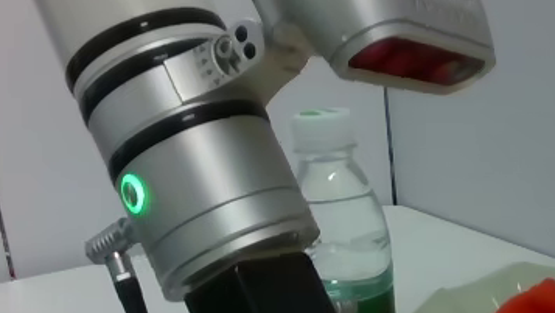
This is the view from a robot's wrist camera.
Query: Please tell me the depth of the bottle at (353, 256) as seen from the camera. Use millimeters.
Result: 489
Query: The white cap at (322, 131), length end to end in millimeters?
Result: 30
Query: how wide the white cap at (322, 131) is in millimeters?
Result: 21
Query: What's the camera depth reading for the white cap at (322, 131) in millimeters?
Result: 478
